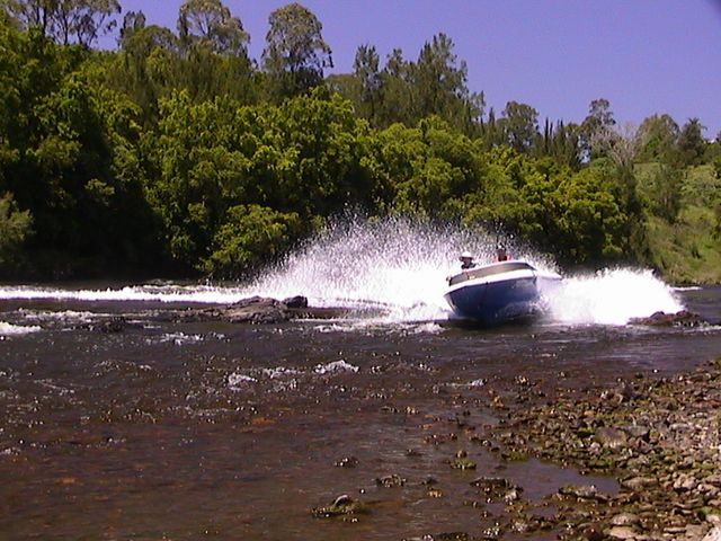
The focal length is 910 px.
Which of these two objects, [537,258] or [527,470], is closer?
[527,470]

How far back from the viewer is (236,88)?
72.1m

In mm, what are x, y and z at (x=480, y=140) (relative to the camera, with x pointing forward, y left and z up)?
(71750, -9424, 10220)

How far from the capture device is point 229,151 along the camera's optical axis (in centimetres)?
5881

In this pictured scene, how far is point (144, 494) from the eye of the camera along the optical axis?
1103 cm

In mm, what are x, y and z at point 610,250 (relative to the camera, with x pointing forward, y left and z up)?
(66688, -18217, 1439)

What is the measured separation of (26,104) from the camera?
5362 centimetres

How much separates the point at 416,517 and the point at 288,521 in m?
1.41

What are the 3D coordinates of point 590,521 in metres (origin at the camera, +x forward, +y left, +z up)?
(9.86, -2.49, -2.71)

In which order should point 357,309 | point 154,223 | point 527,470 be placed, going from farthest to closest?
point 154,223 > point 357,309 > point 527,470

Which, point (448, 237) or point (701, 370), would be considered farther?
point (448, 237)

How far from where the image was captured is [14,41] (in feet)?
181

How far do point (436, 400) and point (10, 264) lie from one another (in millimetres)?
36986

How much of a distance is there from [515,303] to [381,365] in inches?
416

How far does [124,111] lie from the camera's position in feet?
202

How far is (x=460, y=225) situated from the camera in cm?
6162

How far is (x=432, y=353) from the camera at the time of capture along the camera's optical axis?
22875 mm

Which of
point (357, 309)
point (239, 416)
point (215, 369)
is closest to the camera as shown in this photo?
point (239, 416)

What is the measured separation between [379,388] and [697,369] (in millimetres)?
7560

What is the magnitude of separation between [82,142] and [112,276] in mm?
8117

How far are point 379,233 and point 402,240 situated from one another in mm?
2076

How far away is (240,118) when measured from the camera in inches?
2351

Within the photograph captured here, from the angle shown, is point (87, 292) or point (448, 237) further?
point (448, 237)
